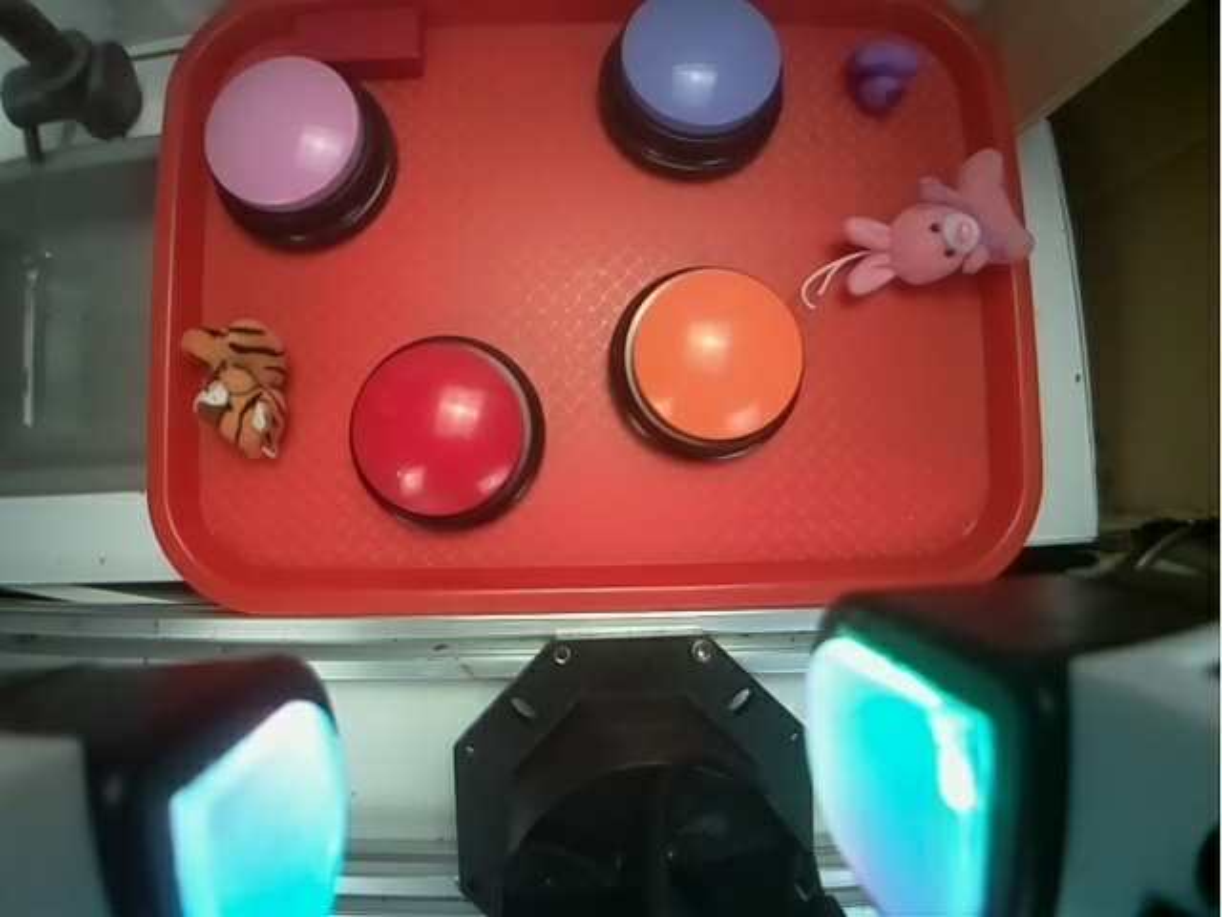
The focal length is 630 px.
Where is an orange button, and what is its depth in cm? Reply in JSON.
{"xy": [715, 339], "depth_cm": 26.4}
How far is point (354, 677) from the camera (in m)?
0.28
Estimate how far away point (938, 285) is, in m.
0.30
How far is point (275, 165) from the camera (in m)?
0.27
